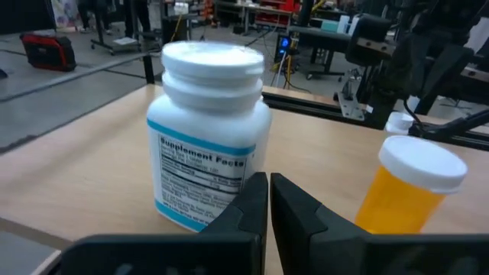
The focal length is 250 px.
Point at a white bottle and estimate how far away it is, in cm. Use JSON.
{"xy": [208, 145], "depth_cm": 9.0}
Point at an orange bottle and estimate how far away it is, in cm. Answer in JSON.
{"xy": [404, 190], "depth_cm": 8.6}
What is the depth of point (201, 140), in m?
0.09
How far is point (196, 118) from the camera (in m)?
0.09
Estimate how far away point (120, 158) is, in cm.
16.2
